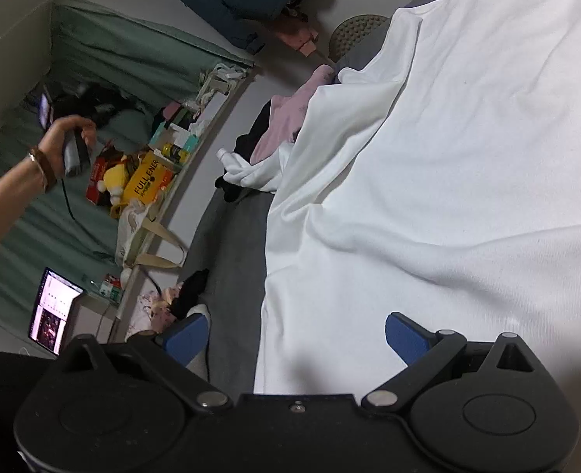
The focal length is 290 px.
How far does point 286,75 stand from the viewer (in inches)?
60.41

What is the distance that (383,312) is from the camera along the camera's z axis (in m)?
0.16

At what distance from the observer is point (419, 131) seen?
0.20 metres

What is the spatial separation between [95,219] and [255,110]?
41.03 inches

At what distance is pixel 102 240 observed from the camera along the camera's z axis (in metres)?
1.35

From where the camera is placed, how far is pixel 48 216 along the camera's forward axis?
3.973 ft

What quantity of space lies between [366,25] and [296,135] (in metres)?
1.39

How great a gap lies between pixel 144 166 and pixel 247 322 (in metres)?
1.24

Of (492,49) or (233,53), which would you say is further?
(233,53)

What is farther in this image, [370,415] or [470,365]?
[470,365]

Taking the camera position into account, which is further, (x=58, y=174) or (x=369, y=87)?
(x=58, y=174)

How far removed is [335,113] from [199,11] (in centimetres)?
122.0

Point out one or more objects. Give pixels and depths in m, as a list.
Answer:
- white garment (448, 172): 0.158 m
- grey bed (230, 258): 0.518 m
- pink garment (281, 121): 0.453 m

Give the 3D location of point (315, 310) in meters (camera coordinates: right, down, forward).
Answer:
(0.019, 0.054, 0.211)

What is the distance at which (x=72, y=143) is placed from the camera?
31.5cm

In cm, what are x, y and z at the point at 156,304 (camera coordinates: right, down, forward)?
(-34.9, 17.3, 68.8)

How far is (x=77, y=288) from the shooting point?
84.0cm

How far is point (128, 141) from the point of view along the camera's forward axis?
1538 millimetres
